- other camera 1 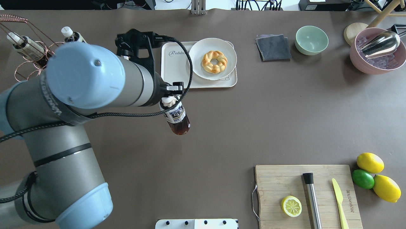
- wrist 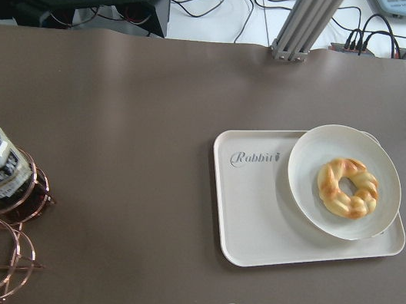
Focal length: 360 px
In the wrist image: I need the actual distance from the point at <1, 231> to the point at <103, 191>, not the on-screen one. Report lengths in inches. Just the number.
5.6
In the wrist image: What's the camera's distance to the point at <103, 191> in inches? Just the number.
21.1
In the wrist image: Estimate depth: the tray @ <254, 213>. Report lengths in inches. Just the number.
21.9
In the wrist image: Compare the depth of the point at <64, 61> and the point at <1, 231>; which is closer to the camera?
point at <1, 231>
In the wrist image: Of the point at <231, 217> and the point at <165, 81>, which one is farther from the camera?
point at <165, 81>
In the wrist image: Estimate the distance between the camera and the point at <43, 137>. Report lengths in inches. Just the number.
21.8
